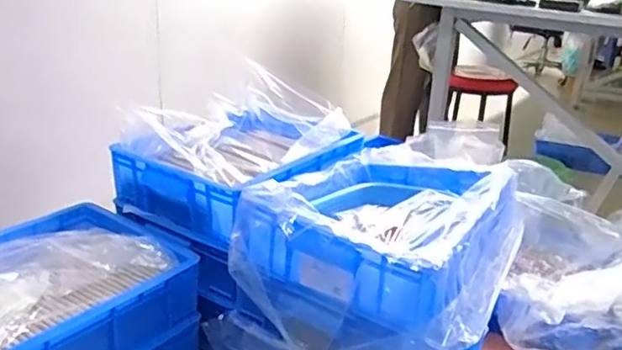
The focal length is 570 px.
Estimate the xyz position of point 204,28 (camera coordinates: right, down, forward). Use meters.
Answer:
(-0.427, -0.589, 2.294)

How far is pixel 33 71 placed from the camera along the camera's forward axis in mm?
1870

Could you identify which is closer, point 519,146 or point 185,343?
point 185,343

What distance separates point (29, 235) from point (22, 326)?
0.26 metres

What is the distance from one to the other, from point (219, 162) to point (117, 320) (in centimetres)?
30.9

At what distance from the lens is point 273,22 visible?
2.48 m

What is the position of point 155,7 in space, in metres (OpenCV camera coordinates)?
(-0.546, -0.587, 2.000)

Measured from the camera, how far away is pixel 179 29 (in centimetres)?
220.7

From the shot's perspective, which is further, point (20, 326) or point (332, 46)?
point (332, 46)

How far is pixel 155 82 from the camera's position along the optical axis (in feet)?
6.91

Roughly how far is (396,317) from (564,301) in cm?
54.5

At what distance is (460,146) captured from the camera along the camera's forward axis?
147.0 cm

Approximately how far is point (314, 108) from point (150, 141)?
0.34 metres

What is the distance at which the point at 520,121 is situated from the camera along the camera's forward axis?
273.7 cm

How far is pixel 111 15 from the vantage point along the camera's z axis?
1939mm

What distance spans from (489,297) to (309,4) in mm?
1980

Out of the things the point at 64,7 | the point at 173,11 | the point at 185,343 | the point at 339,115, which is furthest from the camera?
the point at 173,11

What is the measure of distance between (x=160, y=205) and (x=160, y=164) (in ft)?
0.24

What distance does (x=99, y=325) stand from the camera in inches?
29.69

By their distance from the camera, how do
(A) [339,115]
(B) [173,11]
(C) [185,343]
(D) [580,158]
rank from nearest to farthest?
1. (C) [185,343]
2. (A) [339,115]
3. (B) [173,11]
4. (D) [580,158]

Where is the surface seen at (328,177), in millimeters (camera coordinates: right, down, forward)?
(30, 4, 1008)

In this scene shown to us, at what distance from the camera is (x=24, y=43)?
178.8cm

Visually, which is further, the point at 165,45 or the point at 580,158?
the point at 580,158
